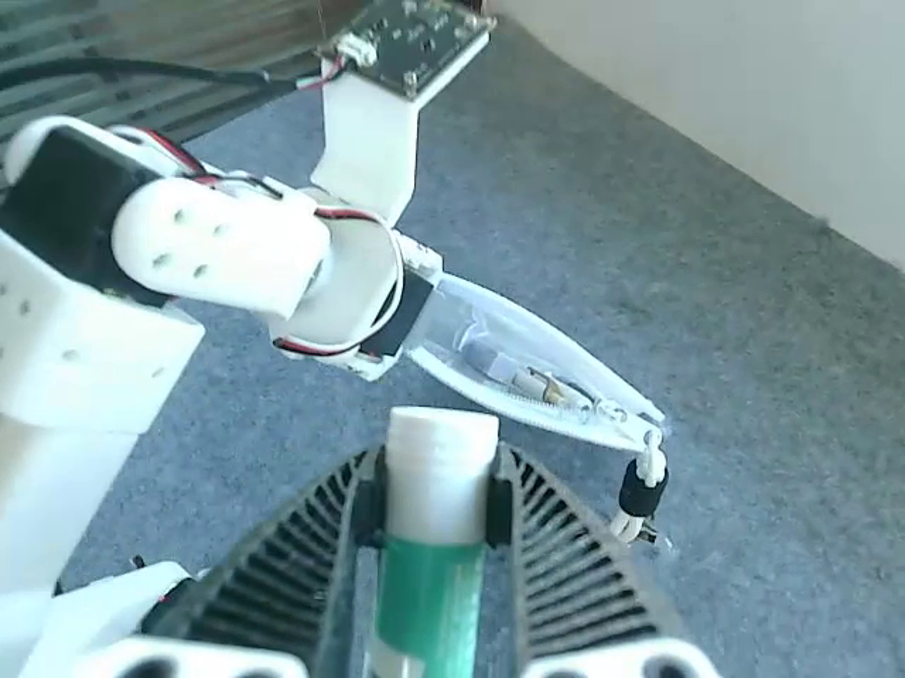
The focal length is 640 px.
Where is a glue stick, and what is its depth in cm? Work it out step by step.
Pixel: (441, 451)
Opposite edges: (385, 541), (484, 551)
Size in pixels = √((484 - 385)² + (551 - 541)²) = 100 px
Actual size ≈ 1.8 cm
Depth = focal length · actual size / size in pixels = 640 · 1.8 / 100 = 11.5 cm
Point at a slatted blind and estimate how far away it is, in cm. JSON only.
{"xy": [215, 34], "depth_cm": 63.0}
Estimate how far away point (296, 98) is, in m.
0.66
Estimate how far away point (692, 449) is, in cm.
41.9
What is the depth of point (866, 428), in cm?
42.6
